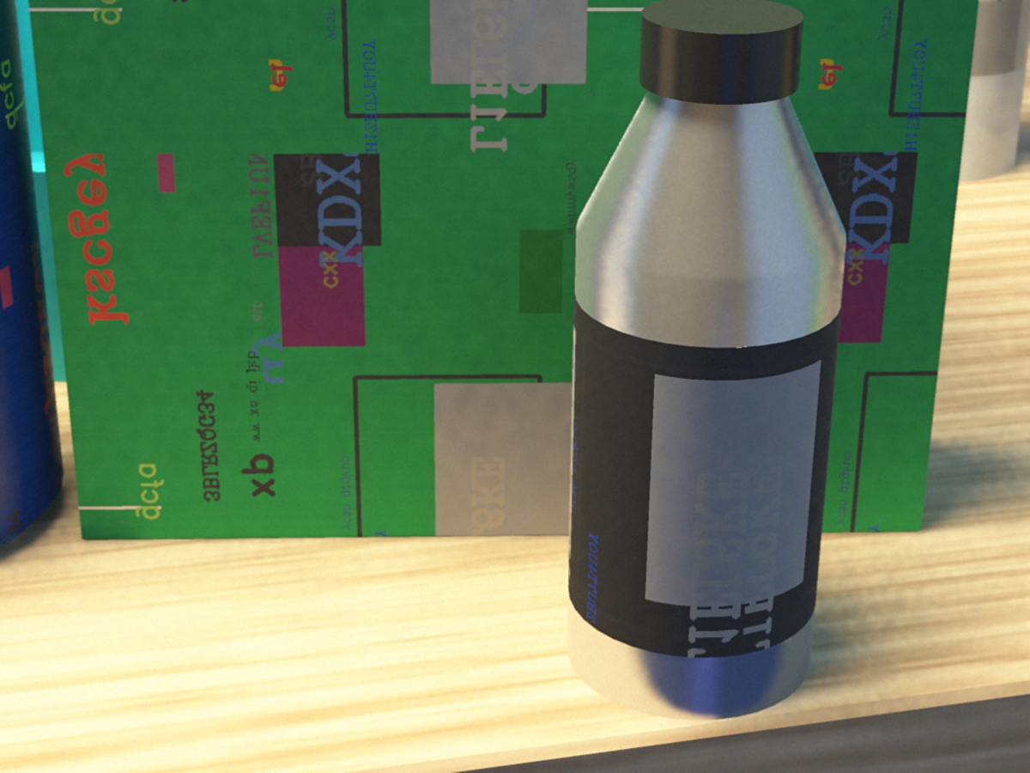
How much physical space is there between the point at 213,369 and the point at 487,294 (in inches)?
2.57

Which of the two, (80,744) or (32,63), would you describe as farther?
(32,63)

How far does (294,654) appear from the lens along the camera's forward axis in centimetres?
40.7

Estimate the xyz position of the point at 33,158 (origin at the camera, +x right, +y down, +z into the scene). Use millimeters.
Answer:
(-181, -85, 710)

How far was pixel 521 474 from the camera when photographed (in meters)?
0.448

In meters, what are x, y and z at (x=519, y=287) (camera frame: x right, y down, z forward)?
(0.001, -0.022, 0.428)

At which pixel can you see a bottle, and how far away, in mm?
(703, 375), 354 mm

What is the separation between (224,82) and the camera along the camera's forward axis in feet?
1.332

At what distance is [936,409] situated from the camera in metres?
0.523

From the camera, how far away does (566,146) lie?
0.415m

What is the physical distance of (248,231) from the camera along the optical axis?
16.54 inches

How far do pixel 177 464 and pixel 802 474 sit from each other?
153mm

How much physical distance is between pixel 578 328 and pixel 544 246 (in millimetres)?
56

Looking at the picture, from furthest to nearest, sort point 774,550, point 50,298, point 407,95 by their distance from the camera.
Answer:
point 50,298
point 407,95
point 774,550

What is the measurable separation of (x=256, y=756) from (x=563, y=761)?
6.1 cm

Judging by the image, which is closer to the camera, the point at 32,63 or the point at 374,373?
the point at 374,373

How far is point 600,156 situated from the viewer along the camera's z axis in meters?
0.416

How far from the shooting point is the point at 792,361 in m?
0.357
